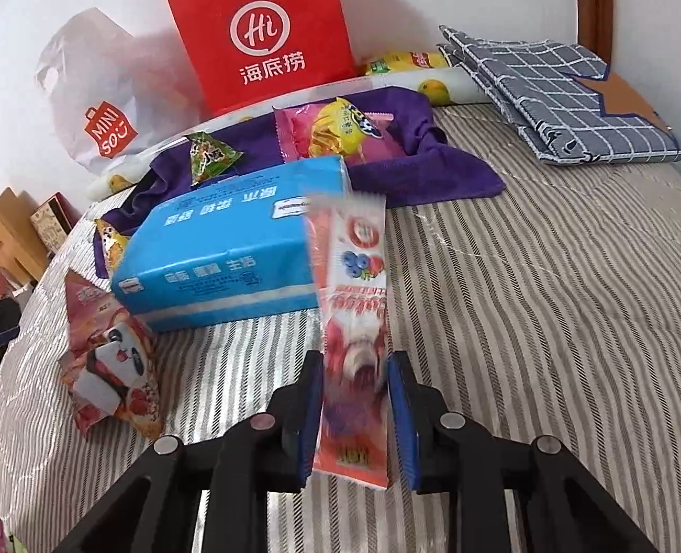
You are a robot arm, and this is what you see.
> Give me the range from the camera to pixel 201,33. Answer in cm. No need to be exact. Just the number.
32
> Judging by depth only, is pixel 263,350 nearer to the viewer than pixel 401,135? Yes or no?
yes
> Can you tell how much farther the camera is from pixel 551,46 than from pixel 389,466 (cm)? No need to be exact. Just the number.
21
